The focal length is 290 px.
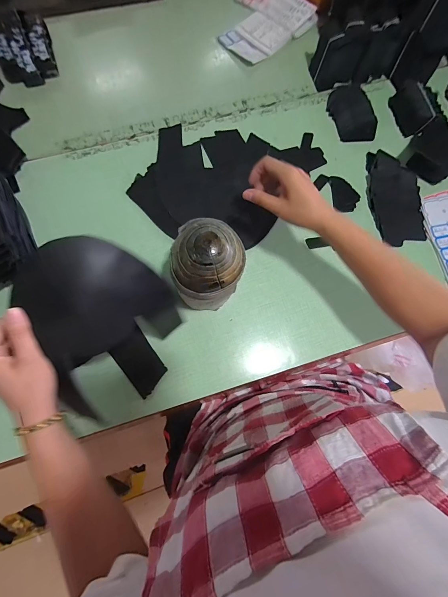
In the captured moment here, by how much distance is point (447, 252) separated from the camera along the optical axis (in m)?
0.548

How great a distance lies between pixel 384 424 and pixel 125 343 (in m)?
0.389

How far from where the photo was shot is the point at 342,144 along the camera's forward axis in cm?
60.2

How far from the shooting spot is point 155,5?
2.207ft

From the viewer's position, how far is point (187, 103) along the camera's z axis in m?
0.620

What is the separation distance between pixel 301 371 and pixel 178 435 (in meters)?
0.247

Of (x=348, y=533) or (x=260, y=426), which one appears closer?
(x=348, y=533)

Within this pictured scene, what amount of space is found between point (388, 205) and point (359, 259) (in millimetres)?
245

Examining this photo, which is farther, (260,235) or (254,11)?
(254,11)

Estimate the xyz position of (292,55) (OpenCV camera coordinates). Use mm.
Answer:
(153, -543, 653)

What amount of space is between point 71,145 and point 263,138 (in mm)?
389

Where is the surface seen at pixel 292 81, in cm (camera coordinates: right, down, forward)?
(15.0, -47.7, 64.1)

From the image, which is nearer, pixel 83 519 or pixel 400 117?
pixel 83 519

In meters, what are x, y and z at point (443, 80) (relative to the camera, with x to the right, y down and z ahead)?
(0.496, -0.493, 0.665)

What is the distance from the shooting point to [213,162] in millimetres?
586

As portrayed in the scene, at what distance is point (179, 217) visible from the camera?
53.9cm

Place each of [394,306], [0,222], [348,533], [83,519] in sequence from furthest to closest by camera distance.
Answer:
1. [0,222]
2. [394,306]
3. [83,519]
4. [348,533]

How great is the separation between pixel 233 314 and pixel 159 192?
270mm

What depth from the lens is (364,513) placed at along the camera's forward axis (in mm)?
190

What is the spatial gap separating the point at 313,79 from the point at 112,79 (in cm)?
43.7

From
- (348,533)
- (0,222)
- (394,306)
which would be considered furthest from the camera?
(0,222)

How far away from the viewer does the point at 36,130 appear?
58.6 cm

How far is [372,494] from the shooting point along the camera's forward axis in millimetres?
197
